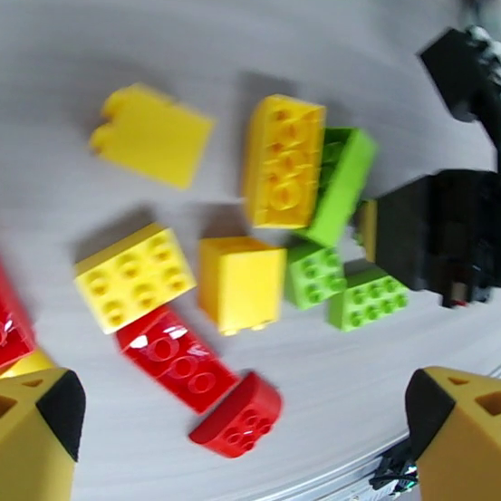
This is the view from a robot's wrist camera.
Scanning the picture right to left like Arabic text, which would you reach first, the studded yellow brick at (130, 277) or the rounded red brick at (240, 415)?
the rounded red brick
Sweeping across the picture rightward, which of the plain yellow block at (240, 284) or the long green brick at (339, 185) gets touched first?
the plain yellow block
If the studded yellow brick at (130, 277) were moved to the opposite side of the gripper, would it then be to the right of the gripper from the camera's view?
yes
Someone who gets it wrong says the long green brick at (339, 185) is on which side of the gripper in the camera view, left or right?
left
